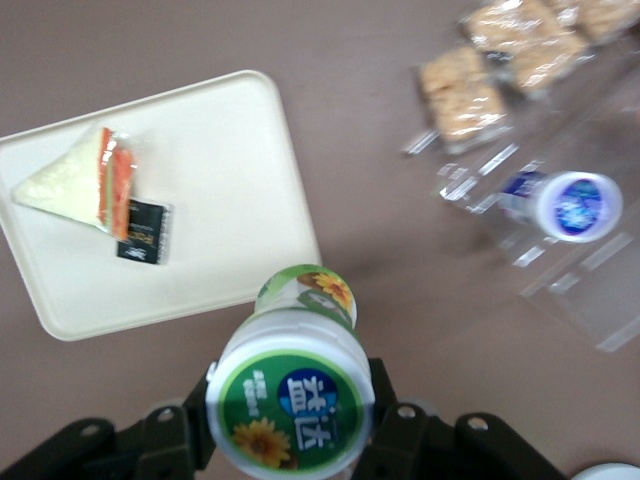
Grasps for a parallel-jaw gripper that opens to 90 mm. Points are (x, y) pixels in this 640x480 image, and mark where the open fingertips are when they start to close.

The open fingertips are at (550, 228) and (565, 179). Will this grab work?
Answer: No

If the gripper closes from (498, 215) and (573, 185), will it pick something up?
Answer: No

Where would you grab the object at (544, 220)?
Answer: [[545, 247], [570, 159]]

